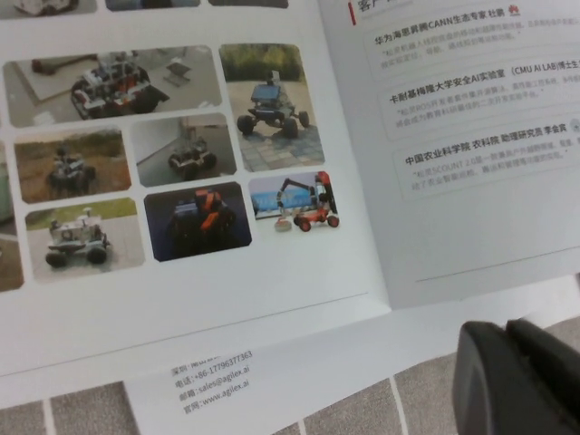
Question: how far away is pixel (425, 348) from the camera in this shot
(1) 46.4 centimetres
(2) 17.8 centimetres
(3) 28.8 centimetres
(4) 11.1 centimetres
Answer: (3)

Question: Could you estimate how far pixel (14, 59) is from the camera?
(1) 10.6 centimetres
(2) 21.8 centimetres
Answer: (2)

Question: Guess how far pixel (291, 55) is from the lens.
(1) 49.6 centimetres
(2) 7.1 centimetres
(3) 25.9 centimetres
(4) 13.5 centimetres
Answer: (3)

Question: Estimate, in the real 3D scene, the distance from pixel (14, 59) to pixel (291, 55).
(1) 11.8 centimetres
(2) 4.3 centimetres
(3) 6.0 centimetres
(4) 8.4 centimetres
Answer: (1)

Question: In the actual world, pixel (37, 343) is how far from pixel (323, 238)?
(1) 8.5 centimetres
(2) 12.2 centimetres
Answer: (2)

